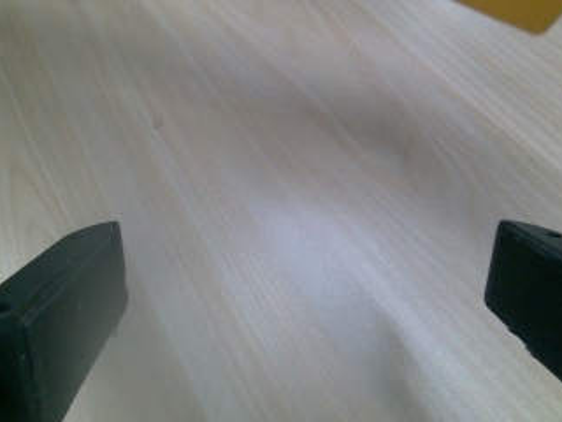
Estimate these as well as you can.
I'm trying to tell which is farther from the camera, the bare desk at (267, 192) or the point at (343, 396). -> the bare desk at (267, 192)
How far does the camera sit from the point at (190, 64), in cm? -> 22.3 cm
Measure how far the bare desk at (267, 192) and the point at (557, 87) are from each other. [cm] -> 15.7 cm
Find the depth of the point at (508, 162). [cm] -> 18.1 cm
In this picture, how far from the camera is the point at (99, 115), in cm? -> 21.2 cm
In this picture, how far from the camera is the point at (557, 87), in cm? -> 19.6 cm
